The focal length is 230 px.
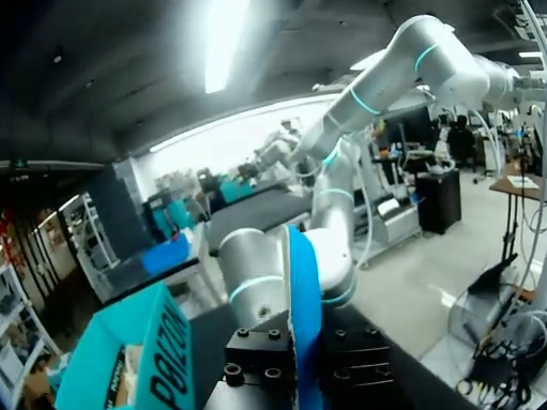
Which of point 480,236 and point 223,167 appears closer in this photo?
point 480,236

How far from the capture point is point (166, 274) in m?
1.173

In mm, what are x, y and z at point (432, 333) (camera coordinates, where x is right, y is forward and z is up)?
(842, 845, -680)

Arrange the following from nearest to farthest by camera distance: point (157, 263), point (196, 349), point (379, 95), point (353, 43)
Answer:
point (379, 95)
point (196, 349)
point (157, 263)
point (353, 43)

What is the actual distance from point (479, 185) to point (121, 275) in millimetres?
4228

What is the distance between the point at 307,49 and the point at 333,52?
522mm

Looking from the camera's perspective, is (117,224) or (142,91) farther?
(142,91)

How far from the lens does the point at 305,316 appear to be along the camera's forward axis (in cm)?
9.1

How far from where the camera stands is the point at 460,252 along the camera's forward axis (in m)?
1.347

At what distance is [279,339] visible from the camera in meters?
0.077

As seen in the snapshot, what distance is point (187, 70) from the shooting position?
3.069 meters

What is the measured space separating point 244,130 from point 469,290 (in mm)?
4762

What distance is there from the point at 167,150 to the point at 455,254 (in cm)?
513.3

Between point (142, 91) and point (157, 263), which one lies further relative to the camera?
point (142, 91)

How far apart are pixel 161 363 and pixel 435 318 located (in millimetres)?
1346

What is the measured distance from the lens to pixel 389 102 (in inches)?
15.58

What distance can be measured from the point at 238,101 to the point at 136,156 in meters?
2.538

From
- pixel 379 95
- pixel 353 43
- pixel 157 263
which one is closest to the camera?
pixel 379 95

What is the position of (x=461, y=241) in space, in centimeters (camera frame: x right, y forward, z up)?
(162.9, 145.5, -27.6)

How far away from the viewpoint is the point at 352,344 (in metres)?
0.069

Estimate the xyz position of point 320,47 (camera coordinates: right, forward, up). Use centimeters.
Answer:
(69.3, 322.2, 279.7)

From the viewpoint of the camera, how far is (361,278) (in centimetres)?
160.0

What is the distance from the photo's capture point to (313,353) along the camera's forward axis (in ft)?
0.265
